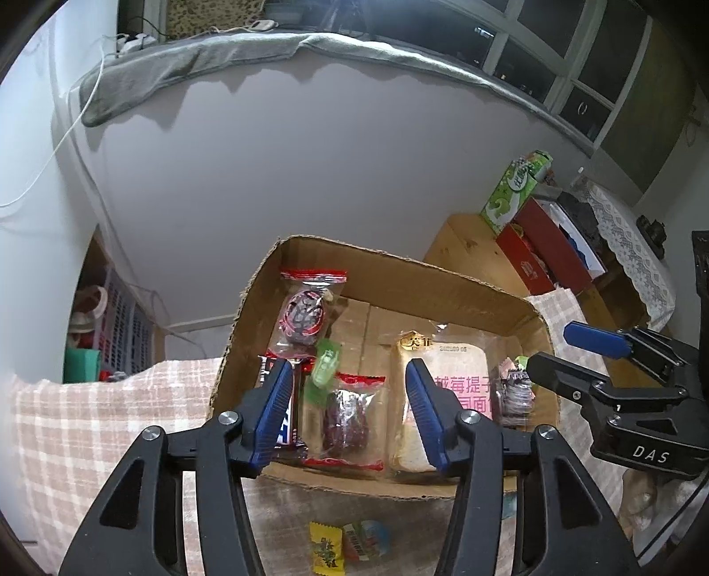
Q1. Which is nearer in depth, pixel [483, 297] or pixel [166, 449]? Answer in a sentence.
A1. When pixel [483, 297] and pixel [166, 449] are compared by distance to the camera, the closer is pixel [166, 449].

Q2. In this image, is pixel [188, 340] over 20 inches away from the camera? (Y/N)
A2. Y.

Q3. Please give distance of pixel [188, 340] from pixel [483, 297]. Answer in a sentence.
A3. Going straight from pixel [188, 340] to pixel [483, 297] covers 38.0 inches.

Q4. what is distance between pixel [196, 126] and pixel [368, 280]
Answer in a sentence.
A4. In the real scene, pixel [196, 126] and pixel [368, 280] are separated by 16.7 inches, point to point.

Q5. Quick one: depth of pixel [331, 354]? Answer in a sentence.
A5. The depth of pixel [331, 354] is 7.7 inches.

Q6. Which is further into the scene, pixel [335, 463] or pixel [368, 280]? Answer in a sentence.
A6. Of the two, pixel [335, 463] and pixel [368, 280], the farther is pixel [368, 280].

